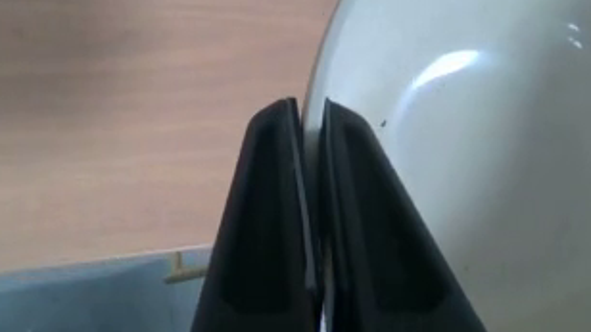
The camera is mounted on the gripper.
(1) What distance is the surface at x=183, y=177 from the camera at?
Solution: 0.321 m
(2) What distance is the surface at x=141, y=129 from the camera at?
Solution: 0.316 m
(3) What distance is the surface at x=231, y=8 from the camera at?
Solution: 0.354 m
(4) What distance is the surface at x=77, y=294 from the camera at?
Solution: 1.024 m
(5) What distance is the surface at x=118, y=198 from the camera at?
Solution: 0.304 m
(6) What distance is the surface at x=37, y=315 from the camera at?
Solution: 0.986 m
